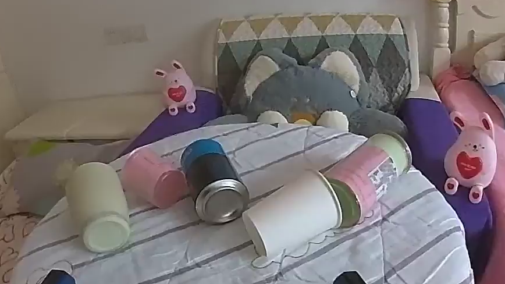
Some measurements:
[request] In relation to the white cup at column 301, row 210, is the blue cup at column 201, row 147 right or left in the image?
[reply] left
[request] left or right: which way does the blue cup at column 201, row 147 go to reach the pale green cup at column 98, row 202?
[reply] left
[request] Suppose the fingers open to 3 cm. Is the pale green cup at column 98, row 202 too wide to slip between them? Answer yes or no.
[reply] yes
[request] On the screen, to get to the blue cup at column 201, row 147, which vertical direction does the pale green cup at column 98, row 202 need to take?
[reply] up
[request] In the frame, which way do you look from the white cup at column 301, row 210 to find the blue cup at column 201, row 147: down or up?
[reply] up
